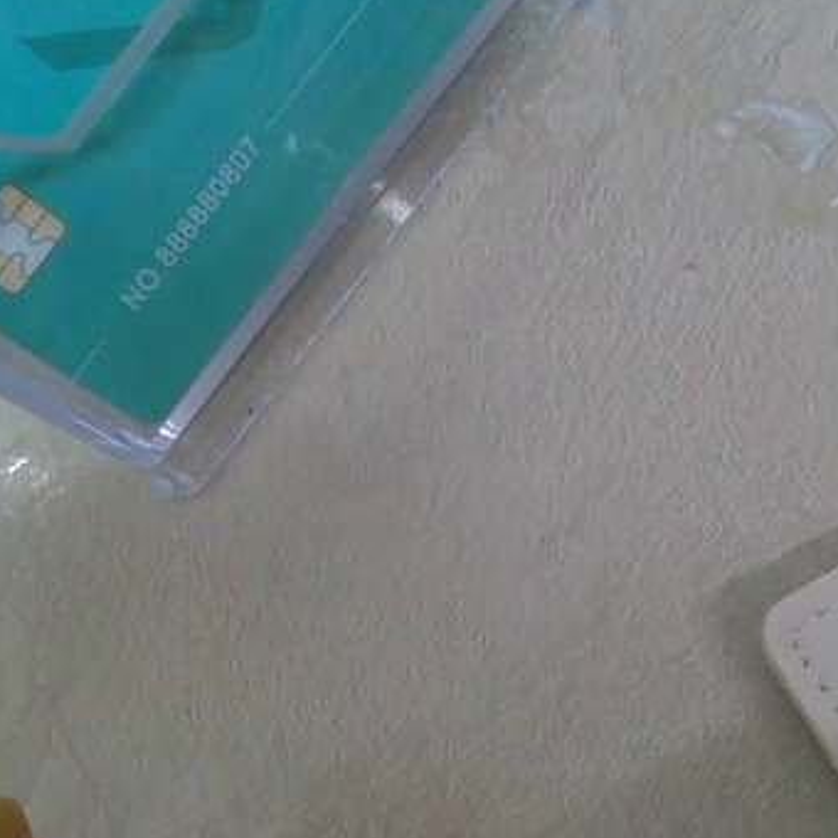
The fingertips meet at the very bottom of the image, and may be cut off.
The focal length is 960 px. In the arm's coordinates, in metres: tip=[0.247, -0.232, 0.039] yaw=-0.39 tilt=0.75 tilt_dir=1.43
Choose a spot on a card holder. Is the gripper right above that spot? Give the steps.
Card holder: at (255, 311)
Going straight down, the gripper lands at: (548, 810)
Error right in the image ≈ -0.038 m
Error up in the image ≈ 0.064 m
Image right, in the arm's axes = (cos(yaw), sin(yaw)) = (cos(-0.39), sin(-0.39)) = (0.925, -0.380)
Image up, in the arm's axes = (-sin(yaw), cos(yaw)) = (0.380, 0.925)
Move = error right × image right + error up × image up = -0.038 × (0.925, -0.380) + 0.064 × (0.380, 0.925) = (-0.011, 0.074) m
Goal = tip + move = (0.247, -0.232) + (-0.011, 0.074) = (0.236, -0.158) m
Distance to move = √((-0.011)² + 0.074²) = 0.075 m
Lined up (within 0.02 m)? 0.075 ≥ 0.02, so no
